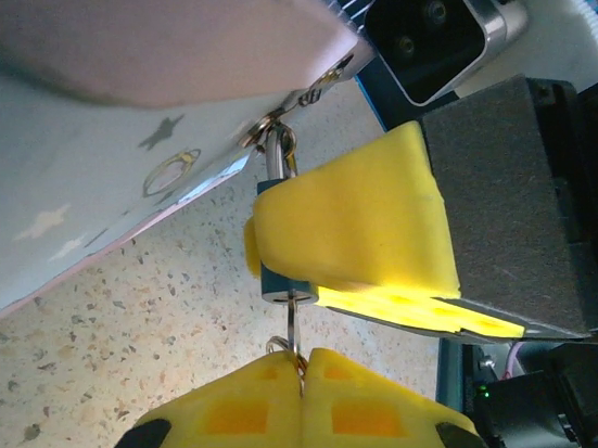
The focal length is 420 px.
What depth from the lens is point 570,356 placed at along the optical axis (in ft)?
1.120

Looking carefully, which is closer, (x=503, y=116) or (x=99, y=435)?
(x=503, y=116)

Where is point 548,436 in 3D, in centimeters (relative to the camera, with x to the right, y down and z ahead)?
(20.4, 17.4, 34.4)

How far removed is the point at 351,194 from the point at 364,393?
36mm

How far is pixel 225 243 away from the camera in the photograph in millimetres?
193

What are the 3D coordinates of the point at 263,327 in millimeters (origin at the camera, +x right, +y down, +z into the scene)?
(-16, 46, 190)

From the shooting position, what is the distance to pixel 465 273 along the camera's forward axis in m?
0.078

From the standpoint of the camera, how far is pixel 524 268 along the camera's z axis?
0.268 feet

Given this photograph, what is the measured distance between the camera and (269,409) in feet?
0.225

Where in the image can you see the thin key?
(291, 321)

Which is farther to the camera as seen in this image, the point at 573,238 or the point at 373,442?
the point at 573,238

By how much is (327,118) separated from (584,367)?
0.296 metres

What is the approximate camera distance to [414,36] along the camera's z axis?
14.6cm

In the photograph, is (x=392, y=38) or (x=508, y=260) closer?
(x=508, y=260)

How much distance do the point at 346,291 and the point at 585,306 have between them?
0.049 meters

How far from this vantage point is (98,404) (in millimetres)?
117

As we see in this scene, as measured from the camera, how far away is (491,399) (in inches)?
14.61

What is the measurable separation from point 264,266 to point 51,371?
0.067m

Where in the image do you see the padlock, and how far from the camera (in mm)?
[271, 283], 94 mm
